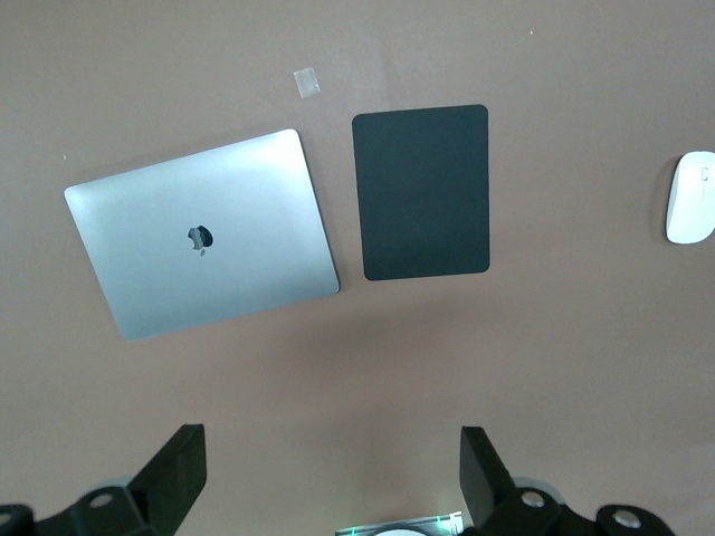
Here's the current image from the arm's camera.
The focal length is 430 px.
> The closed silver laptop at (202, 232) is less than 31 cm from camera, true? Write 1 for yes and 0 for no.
0
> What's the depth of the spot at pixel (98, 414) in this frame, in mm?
Roughly 620 mm from the viewpoint.
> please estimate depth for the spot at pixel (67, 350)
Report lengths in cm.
I'd say 59.6 cm.
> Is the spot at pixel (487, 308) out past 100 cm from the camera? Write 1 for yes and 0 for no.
0
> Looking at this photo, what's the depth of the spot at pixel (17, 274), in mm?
Approximately 569 mm.
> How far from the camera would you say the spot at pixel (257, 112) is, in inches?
The depth is 20.3 in.
